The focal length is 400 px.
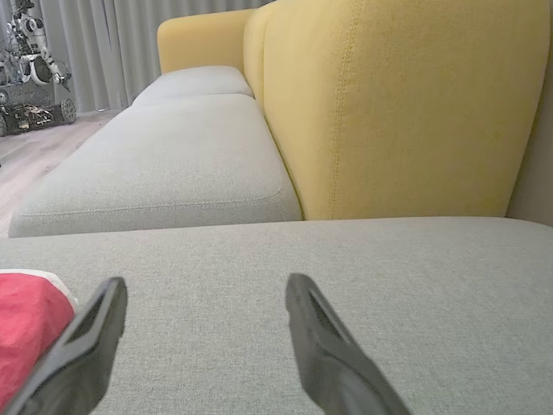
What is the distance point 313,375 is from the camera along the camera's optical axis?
3.32 inches

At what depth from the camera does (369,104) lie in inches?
24.20

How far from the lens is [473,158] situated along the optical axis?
25.76 inches

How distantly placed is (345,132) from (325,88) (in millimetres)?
72

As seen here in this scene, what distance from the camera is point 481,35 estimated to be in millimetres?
591

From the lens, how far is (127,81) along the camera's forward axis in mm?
3638

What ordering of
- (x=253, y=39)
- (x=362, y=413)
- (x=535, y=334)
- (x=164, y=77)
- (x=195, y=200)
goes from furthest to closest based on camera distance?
1. (x=164, y=77)
2. (x=253, y=39)
3. (x=195, y=200)
4. (x=535, y=334)
5. (x=362, y=413)

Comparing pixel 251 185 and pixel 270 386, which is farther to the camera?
pixel 251 185

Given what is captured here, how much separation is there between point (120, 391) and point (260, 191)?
0.517 metres

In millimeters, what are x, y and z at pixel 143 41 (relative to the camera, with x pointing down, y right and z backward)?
(-1479, -1183, -3550)

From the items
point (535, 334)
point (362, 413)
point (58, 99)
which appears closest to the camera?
point (362, 413)

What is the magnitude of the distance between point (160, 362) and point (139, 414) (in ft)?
0.150

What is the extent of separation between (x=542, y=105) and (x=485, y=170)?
0.370ft

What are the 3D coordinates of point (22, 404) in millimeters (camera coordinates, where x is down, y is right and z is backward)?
(34, -44, -59)

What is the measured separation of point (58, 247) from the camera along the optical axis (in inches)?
18.24

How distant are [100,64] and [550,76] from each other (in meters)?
3.693

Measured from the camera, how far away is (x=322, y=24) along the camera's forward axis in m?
0.677

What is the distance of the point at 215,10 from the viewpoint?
355.4cm

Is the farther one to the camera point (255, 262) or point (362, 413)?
point (255, 262)

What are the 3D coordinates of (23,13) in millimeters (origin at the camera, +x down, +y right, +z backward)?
(-1553, -1982, -2979)

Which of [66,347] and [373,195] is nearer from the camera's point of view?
[66,347]

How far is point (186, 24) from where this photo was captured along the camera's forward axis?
2798 mm

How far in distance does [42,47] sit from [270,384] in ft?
11.857
